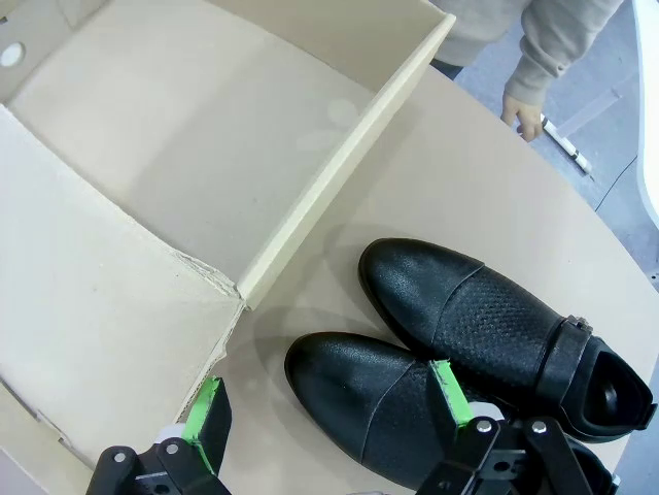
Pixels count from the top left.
range delta pixel (416, 297) minus the empty box at (346, 156) (centimeters):
7.9
estimated 3D distance, the empty box at (346, 156) to pixel (236, 117) (centimeters):
16.3
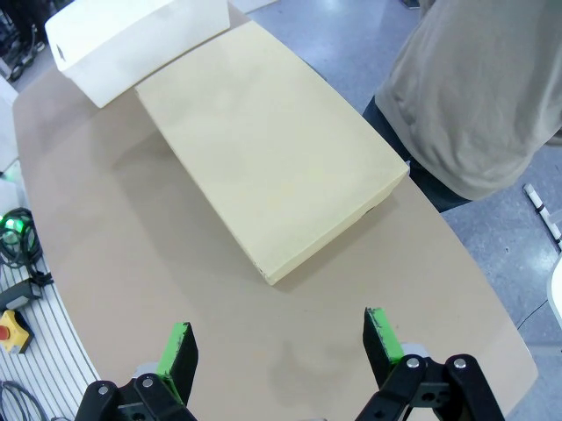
range delta pixel (553, 221) minus pixel (284, 399) (centimeters):
85.3
estimated 3D distance, the box at (273, 140) to pixel (284, 399) (centimeters):
35.0
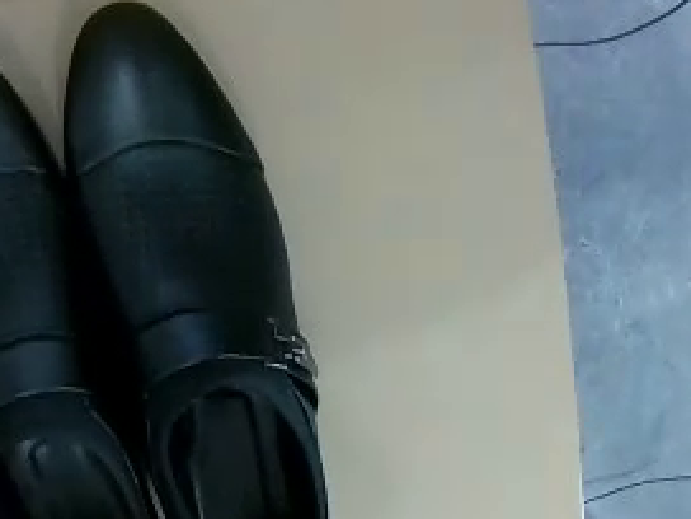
estimated 3D distance, the shoes at (102, 324) to pixel (466, 242) (centimeters):
19.2
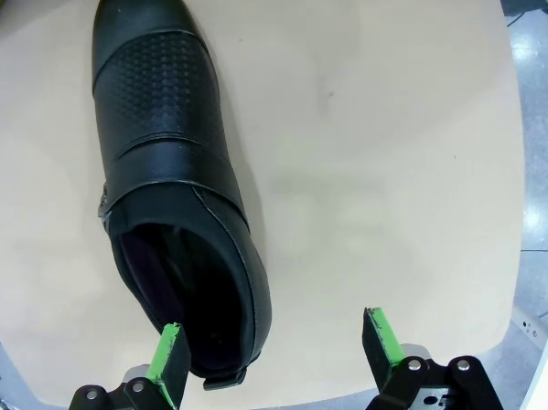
estimated 3D distance, pixel (359, 273) to the black shoe at (166, 151) (centimeters):
17.9
